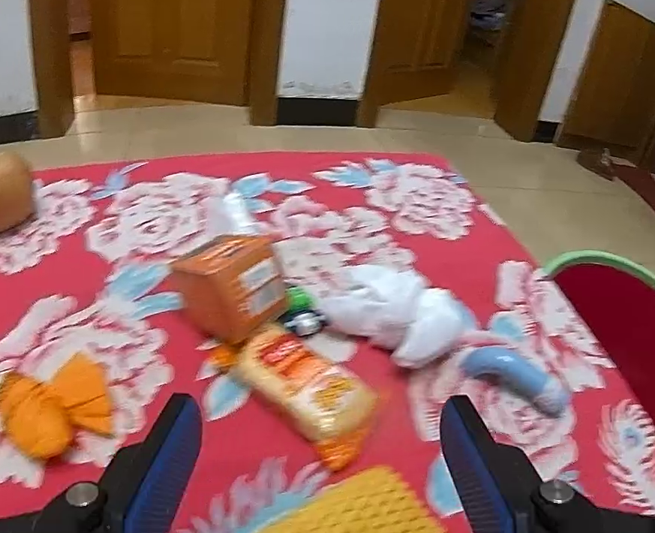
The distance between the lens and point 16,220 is 318 mm.
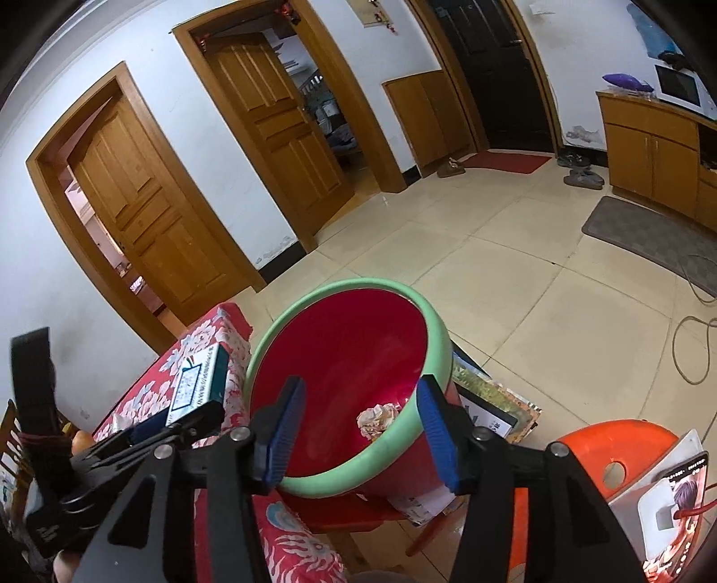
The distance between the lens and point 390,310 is 322 mm.
